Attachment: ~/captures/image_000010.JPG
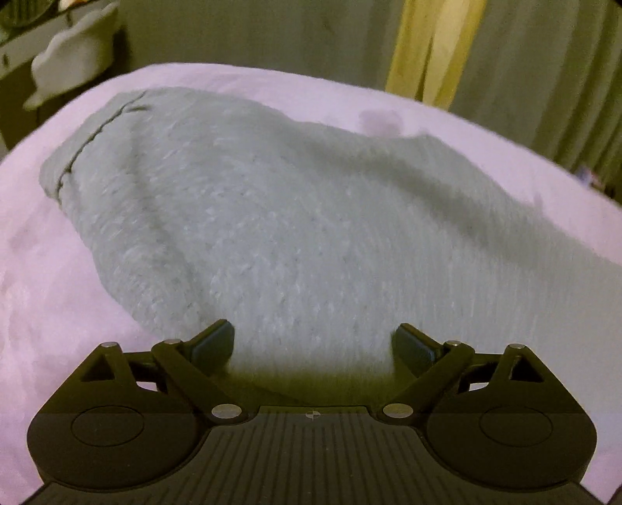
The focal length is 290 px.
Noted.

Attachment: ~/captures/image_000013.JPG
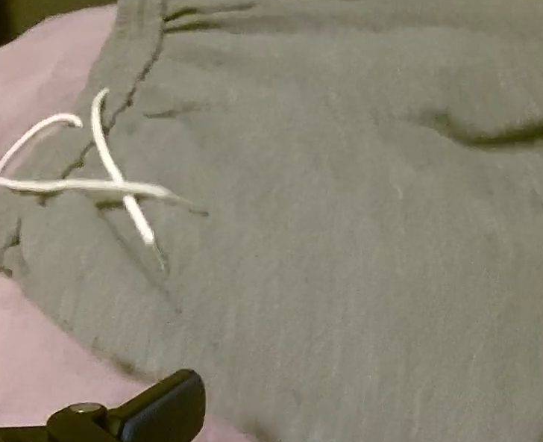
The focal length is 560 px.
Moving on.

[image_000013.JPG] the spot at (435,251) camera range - 10.2 inches
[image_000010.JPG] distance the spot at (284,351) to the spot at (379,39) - 43.3 inches
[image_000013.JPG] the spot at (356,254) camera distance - 10.5 inches
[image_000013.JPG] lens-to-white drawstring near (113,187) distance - 12.4 inches
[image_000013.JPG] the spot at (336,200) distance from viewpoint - 11.5 inches
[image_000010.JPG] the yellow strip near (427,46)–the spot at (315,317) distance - 43.1 inches
